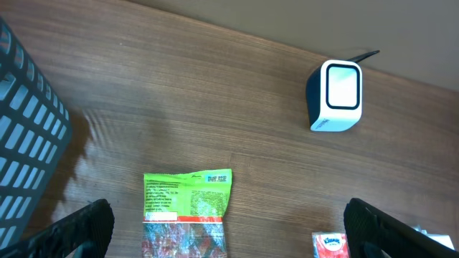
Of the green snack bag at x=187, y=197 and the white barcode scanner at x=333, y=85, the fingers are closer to the green snack bag.
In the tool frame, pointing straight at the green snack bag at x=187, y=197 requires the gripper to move down.
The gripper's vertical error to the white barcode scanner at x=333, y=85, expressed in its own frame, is 4.3 cm down.
